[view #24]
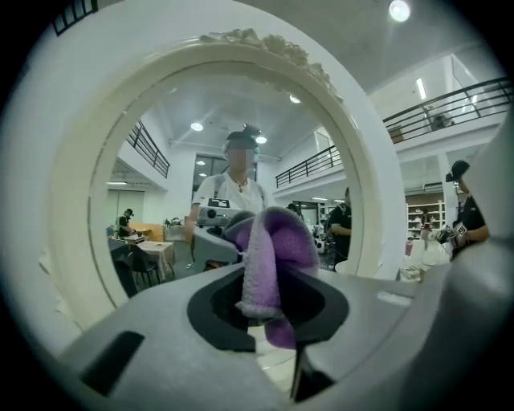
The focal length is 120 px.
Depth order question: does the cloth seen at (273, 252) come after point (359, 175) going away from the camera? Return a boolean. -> false
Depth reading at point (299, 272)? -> 0.08 meters
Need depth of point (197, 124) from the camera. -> 4.09 meters
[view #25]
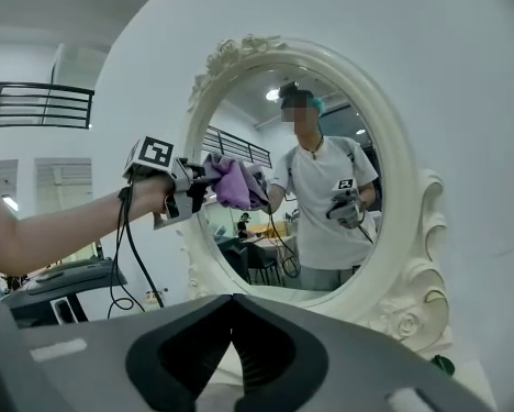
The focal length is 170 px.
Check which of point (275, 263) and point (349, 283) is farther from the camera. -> point (275, 263)
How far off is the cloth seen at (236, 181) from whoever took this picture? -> 0.37 meters
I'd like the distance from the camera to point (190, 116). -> 0.41 meters
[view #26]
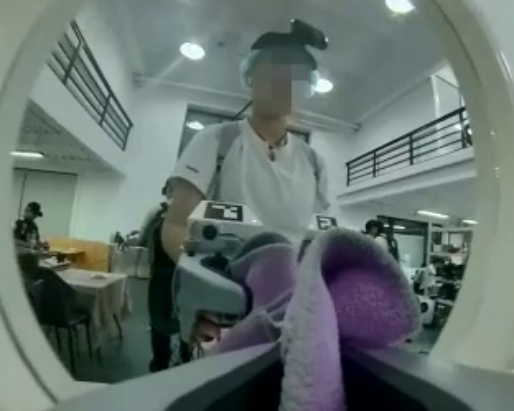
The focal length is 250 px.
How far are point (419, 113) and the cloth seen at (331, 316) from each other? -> 6.05 meters
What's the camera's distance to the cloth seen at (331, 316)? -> 0.09 meters
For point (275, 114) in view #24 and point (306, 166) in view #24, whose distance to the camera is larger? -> point (306, 166) in view #24
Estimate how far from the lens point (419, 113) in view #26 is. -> 4.58 meters
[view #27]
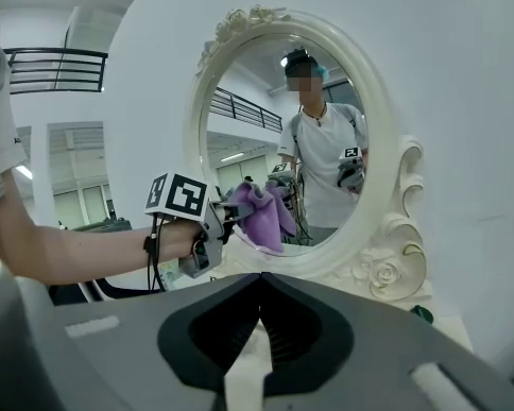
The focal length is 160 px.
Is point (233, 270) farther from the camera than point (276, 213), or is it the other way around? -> point (233, 270)
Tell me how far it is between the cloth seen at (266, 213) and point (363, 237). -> 0.20 meters
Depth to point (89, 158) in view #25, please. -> 1.55 meters
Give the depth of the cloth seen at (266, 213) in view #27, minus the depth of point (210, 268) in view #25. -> -0.09 meters
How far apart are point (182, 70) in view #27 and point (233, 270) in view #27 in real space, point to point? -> 0.70 meters
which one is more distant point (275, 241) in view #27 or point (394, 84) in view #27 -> point (275, 241) in view #27
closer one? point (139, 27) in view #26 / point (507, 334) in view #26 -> point (507, 334) in view #26
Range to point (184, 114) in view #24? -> 3.57 meters
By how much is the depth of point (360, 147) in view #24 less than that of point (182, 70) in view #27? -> 0.21 meters
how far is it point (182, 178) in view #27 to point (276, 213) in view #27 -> 0.21 meters
